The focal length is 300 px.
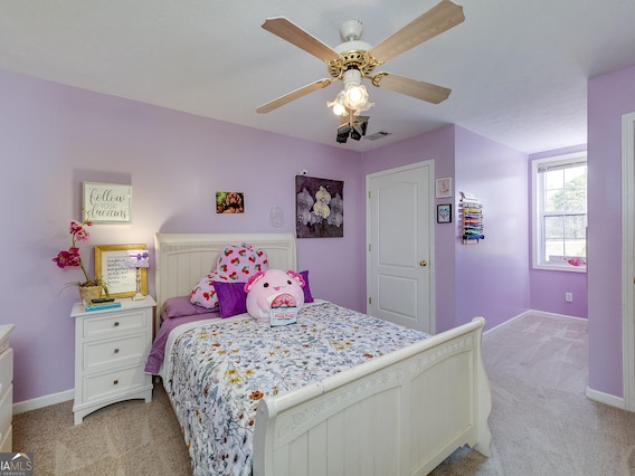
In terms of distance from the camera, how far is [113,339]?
2198 millimetres

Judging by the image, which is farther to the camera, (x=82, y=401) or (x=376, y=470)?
(x=82, y=401)

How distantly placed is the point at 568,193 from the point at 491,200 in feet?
4.95

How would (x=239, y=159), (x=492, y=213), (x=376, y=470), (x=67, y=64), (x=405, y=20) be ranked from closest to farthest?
(x=376, y=470) < (x=405, y=20) < (x=67, y=64) < (x=239, y=159) < (x=492, y=213)

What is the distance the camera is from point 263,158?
3.35m

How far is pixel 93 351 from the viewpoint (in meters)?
2.13

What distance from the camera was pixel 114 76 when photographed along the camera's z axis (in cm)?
222

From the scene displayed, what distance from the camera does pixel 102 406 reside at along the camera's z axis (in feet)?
7.14

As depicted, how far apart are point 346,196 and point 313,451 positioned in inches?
132

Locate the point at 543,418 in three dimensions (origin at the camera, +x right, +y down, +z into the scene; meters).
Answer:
(1.60, 1.27, 2.10)

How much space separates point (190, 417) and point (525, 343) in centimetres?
362

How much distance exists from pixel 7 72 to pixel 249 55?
71.0 inches

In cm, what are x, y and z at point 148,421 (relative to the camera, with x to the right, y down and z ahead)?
(-119, 129, 212)

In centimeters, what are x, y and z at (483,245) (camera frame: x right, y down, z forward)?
(201, 9, 360)

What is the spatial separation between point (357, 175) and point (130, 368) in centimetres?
336

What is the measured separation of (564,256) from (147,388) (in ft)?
17.6

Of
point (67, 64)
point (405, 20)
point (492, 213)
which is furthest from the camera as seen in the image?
point (492, 213)

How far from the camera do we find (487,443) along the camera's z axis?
173 centimetres

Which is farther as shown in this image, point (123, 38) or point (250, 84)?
point (250, 84)

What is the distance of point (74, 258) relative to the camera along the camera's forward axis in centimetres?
228

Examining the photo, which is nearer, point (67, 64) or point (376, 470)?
point (376, 470)

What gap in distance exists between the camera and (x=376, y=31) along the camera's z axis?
1707 millimetres

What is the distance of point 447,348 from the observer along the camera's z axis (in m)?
1.61
